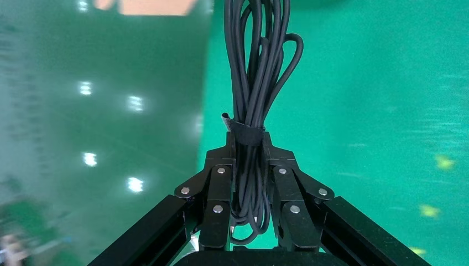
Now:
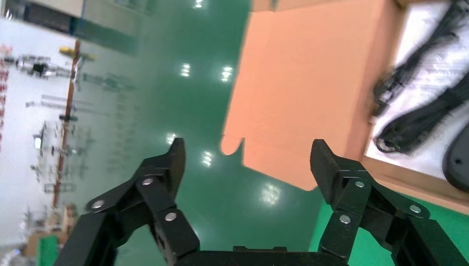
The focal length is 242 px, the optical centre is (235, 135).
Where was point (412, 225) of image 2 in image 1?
on the gripper
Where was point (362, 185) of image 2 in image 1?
on the gripper
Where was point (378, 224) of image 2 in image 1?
on the gripper
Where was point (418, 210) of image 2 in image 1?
on the gripper
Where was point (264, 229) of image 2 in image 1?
[186, 82]
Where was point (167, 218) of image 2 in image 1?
on the gripper
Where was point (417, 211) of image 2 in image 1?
on the gripper
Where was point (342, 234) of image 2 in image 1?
on the gripper
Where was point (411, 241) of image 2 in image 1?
on the gripper
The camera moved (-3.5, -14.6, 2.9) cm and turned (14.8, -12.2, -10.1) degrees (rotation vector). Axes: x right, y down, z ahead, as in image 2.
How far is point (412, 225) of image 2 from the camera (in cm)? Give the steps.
In image 1: it moves with the camera, so can't triangulate
Estimated depth: about 8.9 cm
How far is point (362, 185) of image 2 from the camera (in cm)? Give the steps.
In image 1: it moves with the camera, so can't triangulate
Estimated depth: about 11.0 cm
